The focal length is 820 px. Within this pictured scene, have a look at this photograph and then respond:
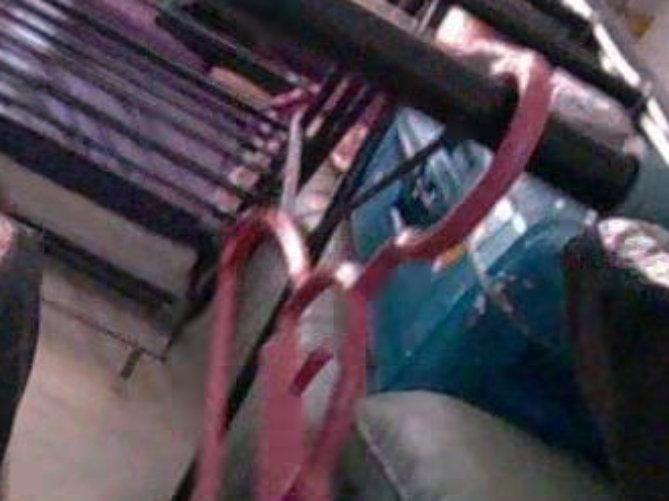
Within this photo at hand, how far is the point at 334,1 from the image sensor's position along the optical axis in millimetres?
189

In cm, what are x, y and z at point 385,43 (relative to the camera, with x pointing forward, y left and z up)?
(19.5, -1.2, 4.9)

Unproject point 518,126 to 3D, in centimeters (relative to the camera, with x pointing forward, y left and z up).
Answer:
(20.1, -4.4, 3.0)

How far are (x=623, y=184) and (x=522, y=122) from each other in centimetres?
3.6

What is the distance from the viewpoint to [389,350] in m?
0.81

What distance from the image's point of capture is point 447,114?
0.20 meters

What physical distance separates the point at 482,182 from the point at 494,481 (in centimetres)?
43.8

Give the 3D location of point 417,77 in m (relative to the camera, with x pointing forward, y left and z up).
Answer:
(0.199, -0.020, 0.042)

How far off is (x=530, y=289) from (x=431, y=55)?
0.53m

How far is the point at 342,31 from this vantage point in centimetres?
19.2

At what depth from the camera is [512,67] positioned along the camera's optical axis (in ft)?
0.67

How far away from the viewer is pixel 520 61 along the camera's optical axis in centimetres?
20.5

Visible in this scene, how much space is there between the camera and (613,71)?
35.1 cm

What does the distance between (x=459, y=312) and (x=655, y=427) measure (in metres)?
0.66

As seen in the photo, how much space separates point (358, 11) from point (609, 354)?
0.398ft

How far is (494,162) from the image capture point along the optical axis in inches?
7.91

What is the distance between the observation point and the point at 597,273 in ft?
0.30
